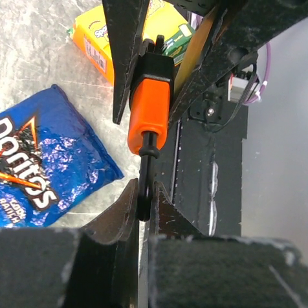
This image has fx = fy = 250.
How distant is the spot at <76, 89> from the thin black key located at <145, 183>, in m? Just about 0.337 m.
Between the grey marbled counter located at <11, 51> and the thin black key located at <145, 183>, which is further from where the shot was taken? The grey marbled counter lies farther out.
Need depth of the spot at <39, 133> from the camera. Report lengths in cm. It's 34.4 cm away.
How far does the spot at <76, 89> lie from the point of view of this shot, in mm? 410 mm.
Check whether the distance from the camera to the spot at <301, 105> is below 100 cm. Yes.
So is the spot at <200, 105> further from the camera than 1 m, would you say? No.
